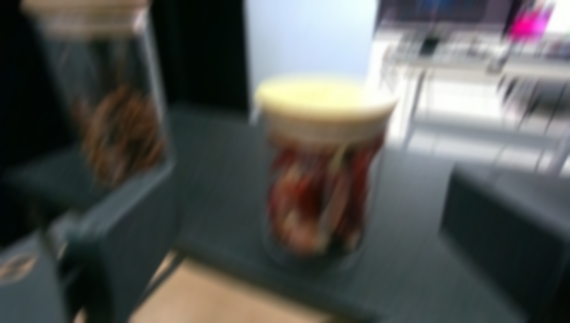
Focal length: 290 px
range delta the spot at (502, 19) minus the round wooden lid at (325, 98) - 58.8 in.
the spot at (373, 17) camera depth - 69.5 in.
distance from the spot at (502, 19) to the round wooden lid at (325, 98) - 81.3 in.
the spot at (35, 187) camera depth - 8.5 in.
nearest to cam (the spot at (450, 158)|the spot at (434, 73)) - The spot at (450, 158).
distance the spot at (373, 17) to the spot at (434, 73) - 25.7 in.
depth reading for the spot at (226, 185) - 8.8 in.
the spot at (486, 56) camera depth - 56.3 in.
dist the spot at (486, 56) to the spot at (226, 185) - 66.1 in.
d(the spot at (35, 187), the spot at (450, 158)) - 13.5 in.
